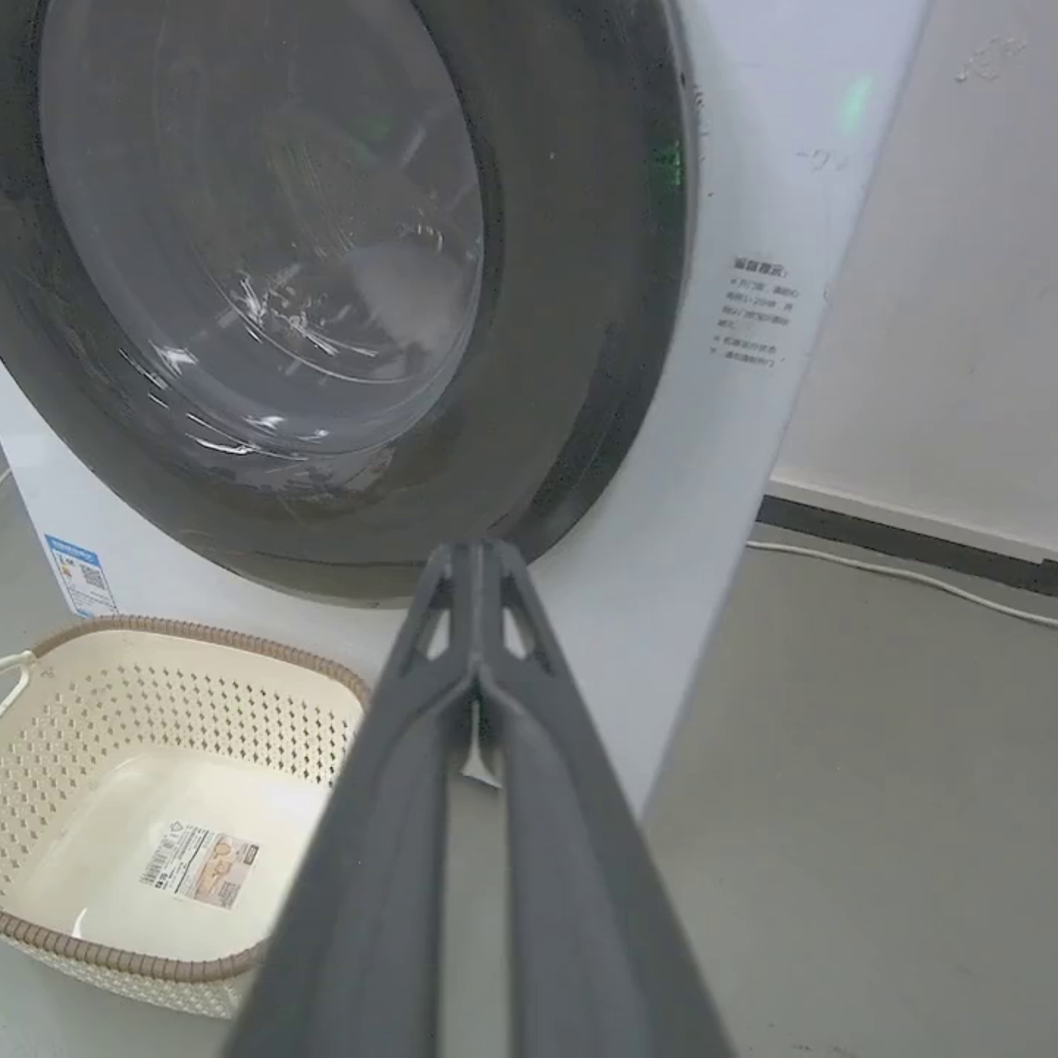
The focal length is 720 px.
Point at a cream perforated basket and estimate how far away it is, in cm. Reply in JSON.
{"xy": [100, 832], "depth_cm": 59.7}
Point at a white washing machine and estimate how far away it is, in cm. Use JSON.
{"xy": [387, 254], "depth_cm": 41.1}
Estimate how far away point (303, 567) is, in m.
0.48
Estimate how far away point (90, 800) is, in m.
0.62
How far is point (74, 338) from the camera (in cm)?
48.7
